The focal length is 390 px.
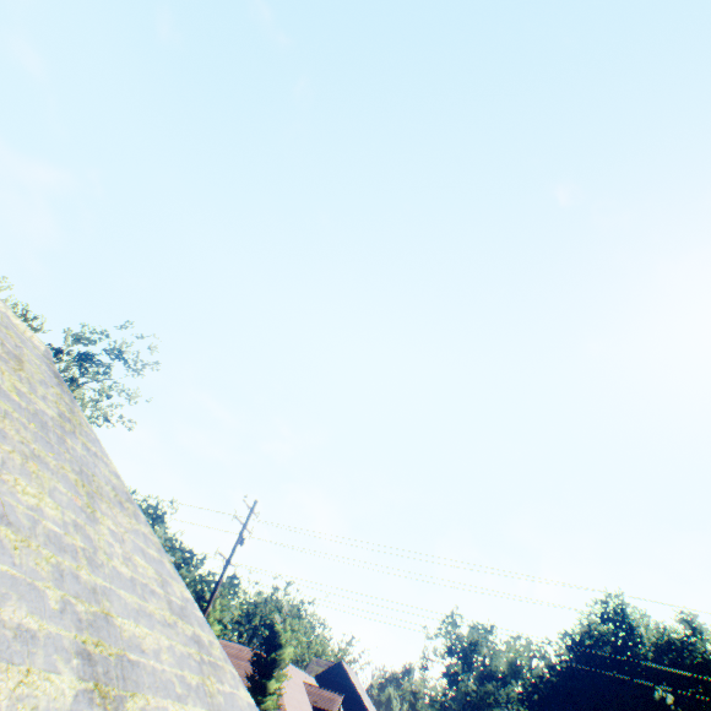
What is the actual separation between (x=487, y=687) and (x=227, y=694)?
316 ft

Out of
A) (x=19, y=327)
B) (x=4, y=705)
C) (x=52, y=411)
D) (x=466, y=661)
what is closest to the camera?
(x=4, y=705)

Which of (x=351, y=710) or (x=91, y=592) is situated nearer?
(x=91, y=592)

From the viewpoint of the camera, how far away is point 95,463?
549cm

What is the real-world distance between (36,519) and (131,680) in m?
1.65

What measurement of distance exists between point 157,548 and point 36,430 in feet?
8.02

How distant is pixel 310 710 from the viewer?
35.9 metres

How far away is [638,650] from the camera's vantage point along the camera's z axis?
5690 cm

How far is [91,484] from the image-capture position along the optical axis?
499cm

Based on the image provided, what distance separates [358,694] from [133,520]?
63.7 metres

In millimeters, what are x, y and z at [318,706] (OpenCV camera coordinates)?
(-3518, 33672, 37072)

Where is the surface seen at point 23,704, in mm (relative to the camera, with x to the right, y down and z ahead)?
(-1992, 2106, 2371)

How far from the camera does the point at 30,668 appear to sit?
8.40 feet

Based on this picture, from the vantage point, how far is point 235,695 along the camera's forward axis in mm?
5230

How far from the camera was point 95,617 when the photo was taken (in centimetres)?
349

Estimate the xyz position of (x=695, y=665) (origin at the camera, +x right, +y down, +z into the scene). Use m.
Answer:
(41.12, 37.47, 45.95)

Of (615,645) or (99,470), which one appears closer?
(99,470)

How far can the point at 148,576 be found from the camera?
495 cm

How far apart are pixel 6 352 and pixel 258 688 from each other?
32791 millimetres

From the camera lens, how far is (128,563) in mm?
4651

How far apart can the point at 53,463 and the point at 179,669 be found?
2660mm

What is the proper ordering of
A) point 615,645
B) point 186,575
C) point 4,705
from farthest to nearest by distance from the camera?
1. point 615,645
2. point 186,575
3. point 4,705

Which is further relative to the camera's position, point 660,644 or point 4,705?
point 660,644
